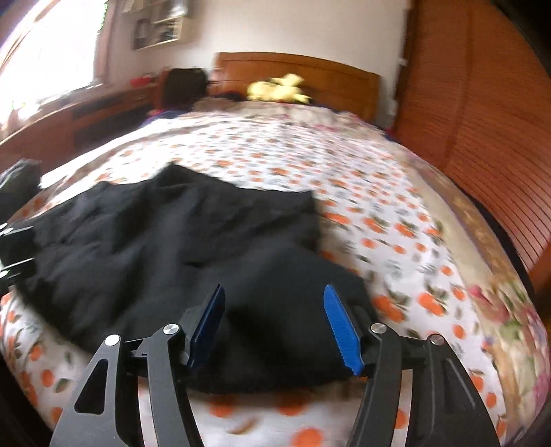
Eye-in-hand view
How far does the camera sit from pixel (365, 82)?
53.2 inches
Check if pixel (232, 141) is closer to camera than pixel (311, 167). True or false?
false
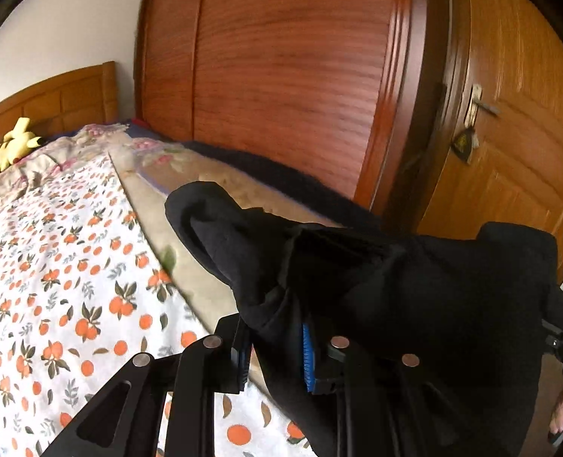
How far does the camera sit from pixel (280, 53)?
16.6 inches
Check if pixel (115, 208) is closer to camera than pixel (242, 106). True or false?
true
